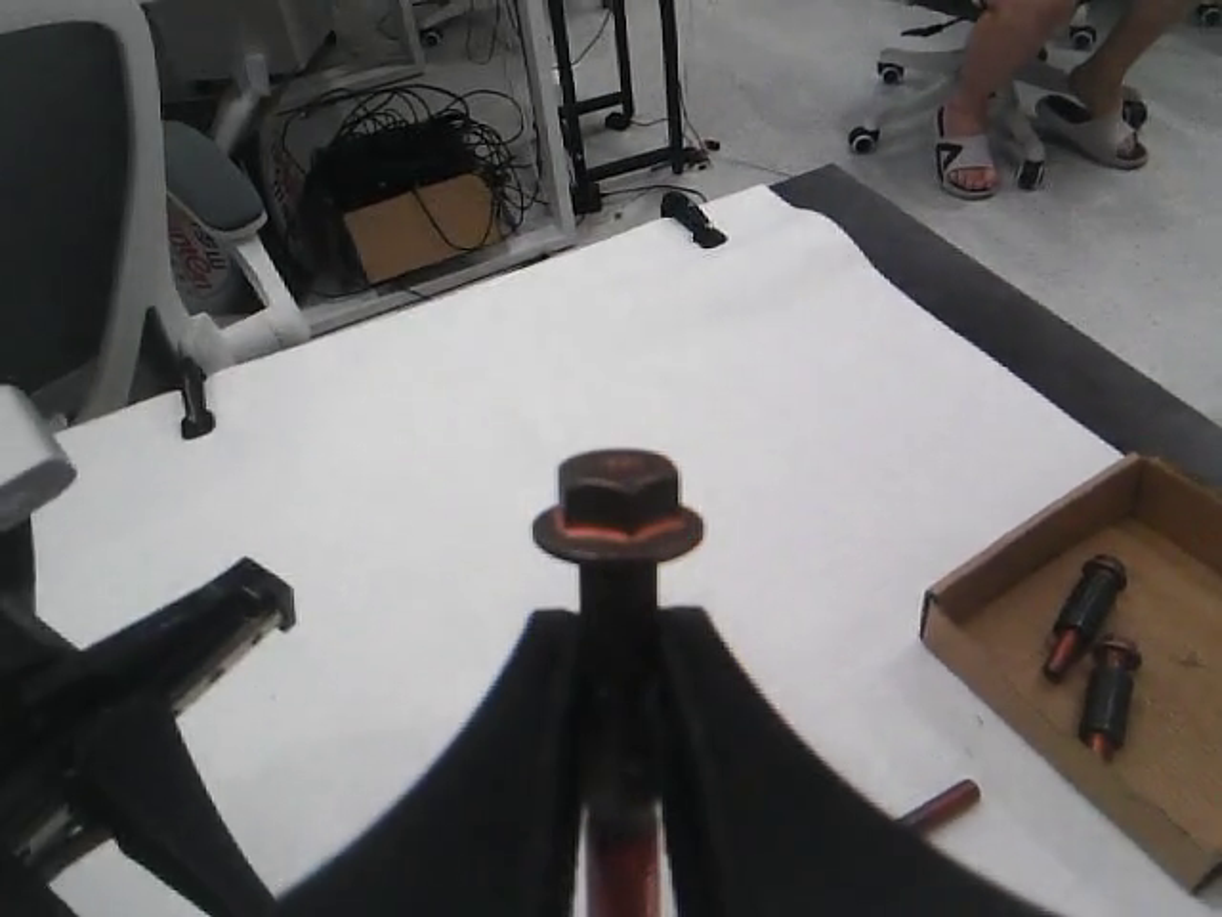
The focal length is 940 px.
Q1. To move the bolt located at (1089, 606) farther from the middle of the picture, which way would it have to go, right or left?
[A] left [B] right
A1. B

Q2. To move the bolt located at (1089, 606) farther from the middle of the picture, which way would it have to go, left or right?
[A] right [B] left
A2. A

